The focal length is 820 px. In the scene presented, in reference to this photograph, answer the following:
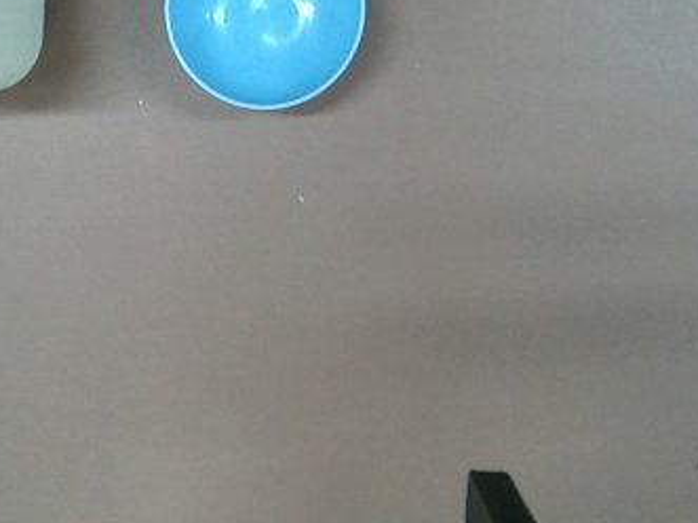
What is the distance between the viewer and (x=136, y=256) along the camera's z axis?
0.607m

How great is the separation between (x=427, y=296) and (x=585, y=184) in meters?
0.143

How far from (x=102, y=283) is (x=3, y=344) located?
92 mm

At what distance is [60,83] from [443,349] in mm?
350

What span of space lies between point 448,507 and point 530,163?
272mm

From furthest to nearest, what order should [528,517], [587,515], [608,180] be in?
1. [587,515]
2. [608,180]
3. [528,517]

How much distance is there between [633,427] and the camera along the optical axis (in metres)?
0.653

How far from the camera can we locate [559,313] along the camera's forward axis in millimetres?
634

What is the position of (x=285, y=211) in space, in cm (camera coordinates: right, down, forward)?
(-4.8, -3.7, 61.0)

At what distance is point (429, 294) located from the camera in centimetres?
62.6

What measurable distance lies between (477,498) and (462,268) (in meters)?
0.483

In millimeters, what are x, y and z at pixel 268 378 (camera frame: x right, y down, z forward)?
(-62, 89, 629)

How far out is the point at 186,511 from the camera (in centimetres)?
64.3

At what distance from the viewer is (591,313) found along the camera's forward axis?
63.6cm

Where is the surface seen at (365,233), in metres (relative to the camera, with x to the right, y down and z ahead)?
(0.012, -0.022, 0.616)

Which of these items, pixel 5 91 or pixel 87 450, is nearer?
pixel 5 91

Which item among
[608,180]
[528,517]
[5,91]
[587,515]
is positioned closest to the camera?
[528,517]

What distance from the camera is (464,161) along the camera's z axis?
0.611m

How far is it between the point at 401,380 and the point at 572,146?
0.216 m

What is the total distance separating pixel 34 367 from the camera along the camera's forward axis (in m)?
0.616

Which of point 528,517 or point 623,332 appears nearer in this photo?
point 528,517

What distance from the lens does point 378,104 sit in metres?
0.601

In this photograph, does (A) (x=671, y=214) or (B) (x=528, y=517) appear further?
(A) (x=671, y=214)
